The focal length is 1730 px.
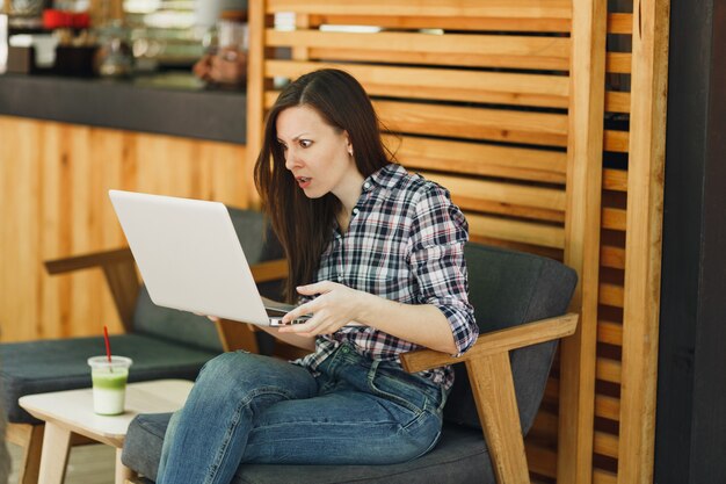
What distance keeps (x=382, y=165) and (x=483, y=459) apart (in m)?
0.65

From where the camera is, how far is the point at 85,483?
16.4ft

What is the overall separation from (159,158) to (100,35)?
1304mm

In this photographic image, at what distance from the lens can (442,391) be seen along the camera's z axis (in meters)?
3.62

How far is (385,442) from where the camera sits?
341cm

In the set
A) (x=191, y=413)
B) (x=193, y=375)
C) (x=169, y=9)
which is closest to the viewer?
(x=191, y=413)

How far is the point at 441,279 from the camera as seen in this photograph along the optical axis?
3391 millimetres

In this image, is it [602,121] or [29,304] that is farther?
[29,304]

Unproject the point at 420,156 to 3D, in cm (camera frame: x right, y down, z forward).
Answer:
(15, -23, 455)

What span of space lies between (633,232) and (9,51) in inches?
144

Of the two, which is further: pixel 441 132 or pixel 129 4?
pixel 129 4

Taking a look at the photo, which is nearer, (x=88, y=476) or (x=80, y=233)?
(x=88, y=476)

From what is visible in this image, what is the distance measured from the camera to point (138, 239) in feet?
11.5

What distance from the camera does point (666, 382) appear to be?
3.88 metres

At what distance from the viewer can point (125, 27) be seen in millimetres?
7323

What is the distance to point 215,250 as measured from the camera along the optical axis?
3.25 m

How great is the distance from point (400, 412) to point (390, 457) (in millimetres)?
103

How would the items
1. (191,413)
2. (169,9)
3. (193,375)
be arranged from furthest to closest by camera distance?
1. (169,9)
2. (193,375)
3. (191,413)

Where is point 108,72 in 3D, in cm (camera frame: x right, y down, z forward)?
(-97, -65, 661)

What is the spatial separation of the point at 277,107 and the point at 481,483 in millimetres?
892

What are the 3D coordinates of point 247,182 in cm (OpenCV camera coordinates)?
(-36, -18, 535)

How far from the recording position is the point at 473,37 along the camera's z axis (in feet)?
14.1

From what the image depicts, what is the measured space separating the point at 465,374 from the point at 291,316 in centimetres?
75
